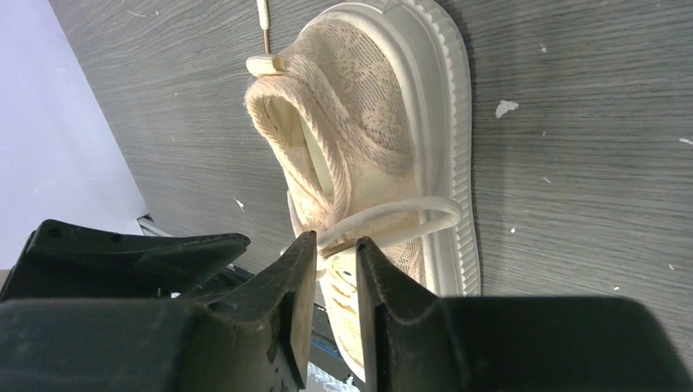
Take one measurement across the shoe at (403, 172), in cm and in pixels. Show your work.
Actual size ≈ 9.8 cm
Edge pixels: (291, 215), (470, 147)
Size in the image = √((470 - 291)² + (215 - 147)²) = 191 px
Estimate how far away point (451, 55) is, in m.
0.146
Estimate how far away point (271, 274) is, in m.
0.099
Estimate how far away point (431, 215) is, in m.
0.148
